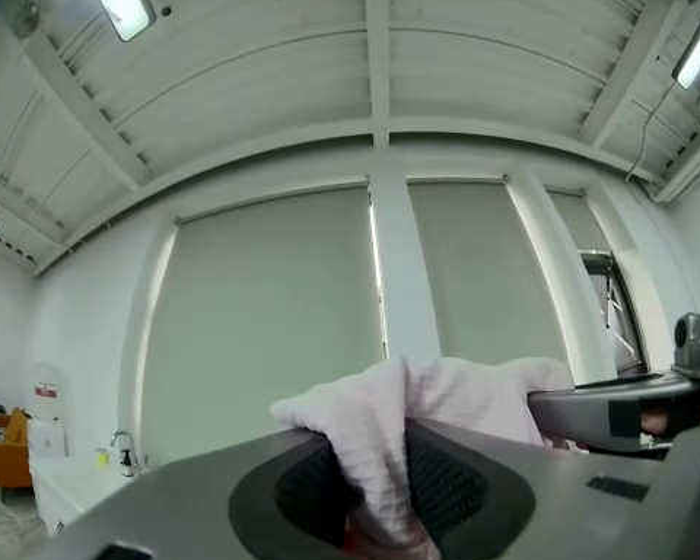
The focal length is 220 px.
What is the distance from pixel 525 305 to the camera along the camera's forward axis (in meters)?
0.965

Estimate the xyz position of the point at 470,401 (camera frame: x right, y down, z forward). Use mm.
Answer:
(62, 63, 93)

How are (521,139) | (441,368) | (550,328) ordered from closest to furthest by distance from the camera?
(441,368)
(550,328)
(521,139)

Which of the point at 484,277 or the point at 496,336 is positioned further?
the point at 484,277

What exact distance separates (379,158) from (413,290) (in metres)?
0.898

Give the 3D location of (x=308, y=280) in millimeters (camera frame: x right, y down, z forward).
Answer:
(-224, 2, 1188)

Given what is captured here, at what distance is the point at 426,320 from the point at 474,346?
0.313 meters

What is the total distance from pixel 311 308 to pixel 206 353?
0.656m

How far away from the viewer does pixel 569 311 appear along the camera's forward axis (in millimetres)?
835

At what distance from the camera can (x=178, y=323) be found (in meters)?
1.201

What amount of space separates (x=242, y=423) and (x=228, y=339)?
447mm

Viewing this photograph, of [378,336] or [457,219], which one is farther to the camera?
[457,219]

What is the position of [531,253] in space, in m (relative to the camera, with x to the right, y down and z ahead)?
(1.106, -0.203, 1.102)

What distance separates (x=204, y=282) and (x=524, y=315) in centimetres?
188.6

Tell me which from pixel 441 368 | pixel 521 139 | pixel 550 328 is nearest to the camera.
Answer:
pixel 441 368

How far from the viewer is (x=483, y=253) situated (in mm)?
1140

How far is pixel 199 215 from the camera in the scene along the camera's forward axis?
1.595 meters

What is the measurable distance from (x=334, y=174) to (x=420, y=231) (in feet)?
2.241

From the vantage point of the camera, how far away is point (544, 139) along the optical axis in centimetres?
109.9

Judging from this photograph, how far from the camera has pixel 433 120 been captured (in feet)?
3.850

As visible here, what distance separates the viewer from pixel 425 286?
37.34 inches

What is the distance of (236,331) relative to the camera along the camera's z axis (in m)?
1.113

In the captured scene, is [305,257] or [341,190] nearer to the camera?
[305,257]
